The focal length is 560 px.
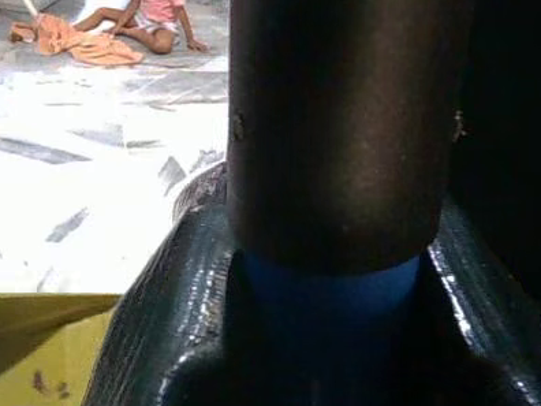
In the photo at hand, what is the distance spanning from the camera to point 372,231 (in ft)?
0.195

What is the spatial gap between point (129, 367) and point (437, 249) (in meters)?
0.037

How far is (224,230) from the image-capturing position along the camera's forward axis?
0.216 ft

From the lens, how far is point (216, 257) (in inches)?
2.44

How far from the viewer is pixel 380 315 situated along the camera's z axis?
64 mm

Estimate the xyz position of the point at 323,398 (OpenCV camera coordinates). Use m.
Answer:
(0.006, 0.022, 0.066)

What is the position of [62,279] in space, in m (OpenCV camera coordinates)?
(-0.444, 0.161, 1.193)

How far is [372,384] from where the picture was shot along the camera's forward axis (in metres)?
0.068

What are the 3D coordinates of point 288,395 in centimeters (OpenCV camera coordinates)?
(0.2, 2.2, 6.5)

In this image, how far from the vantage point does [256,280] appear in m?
0.062

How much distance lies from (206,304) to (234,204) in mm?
13

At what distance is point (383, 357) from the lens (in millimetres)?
67

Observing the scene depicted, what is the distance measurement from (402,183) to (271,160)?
1.5 centimetres

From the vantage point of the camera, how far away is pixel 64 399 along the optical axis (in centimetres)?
68.5

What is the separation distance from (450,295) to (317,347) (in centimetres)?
1.6

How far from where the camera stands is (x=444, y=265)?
6.5 centimetres
